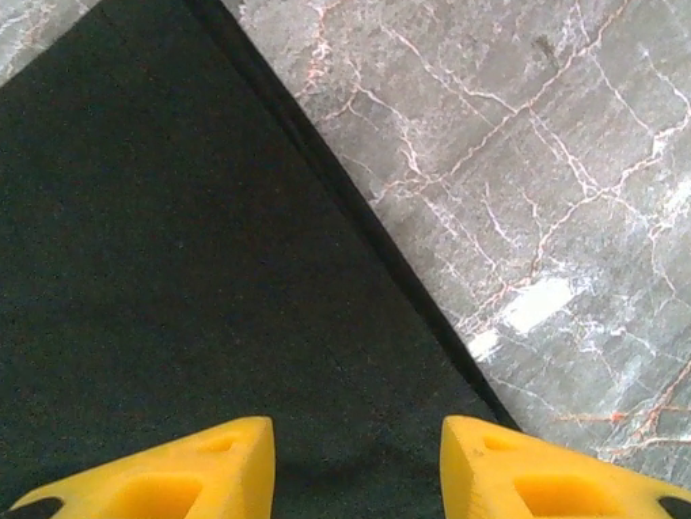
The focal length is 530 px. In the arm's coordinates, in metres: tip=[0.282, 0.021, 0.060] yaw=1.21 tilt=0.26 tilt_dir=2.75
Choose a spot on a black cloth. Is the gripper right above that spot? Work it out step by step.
Black cloth: at (156, 265)
Spot straight below the gripper: (357, 340)
Gap right in the picture ~ -0.050 m
Gap up in the picture ~ 0.021 m
Picture right, in the arm's axes = (cos(yaw), sin(yaw)) = (cos(1.21), sin(1.21)) = (0.353, 0.936)
Picture up, in the arm's axes = (-sin(yaw), cos(yaw)) = (-0.936, 0.353)
Move = gap right * picture right + gap up * picture up = -0.050 * (0.353, 0.936) + 0.021 * (-0.936, 0.353) = (-0.037, -0.039) m
Goal = tip + move = (0.282, 0.021) + (-0.037, -0.039) = (0.245, -0.018) m
Distance to move = sqrt((-0.037)**2 + (-0.039)**2) = 0.054 m
Lined up (within 0.02 m)? 0.054 >= 0.02, so no
